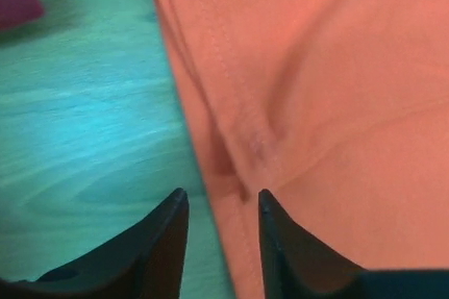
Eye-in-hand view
To reach the orange t-shirt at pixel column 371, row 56, the hand has to go right.
The image puts the orange t-shirt at a depth of 19.2 cm.
